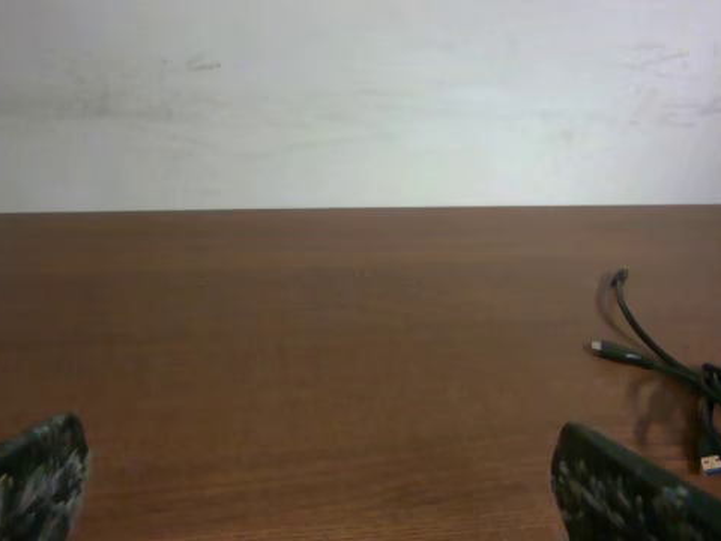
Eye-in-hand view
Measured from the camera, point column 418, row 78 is 0.574 meters away.
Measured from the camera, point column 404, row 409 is 0.337 meters away.
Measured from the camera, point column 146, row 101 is 0.529 meters away.
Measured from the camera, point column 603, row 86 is 0.621 meters away.
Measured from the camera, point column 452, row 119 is 0.605 meters away.
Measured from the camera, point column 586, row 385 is 0.375 meters away.
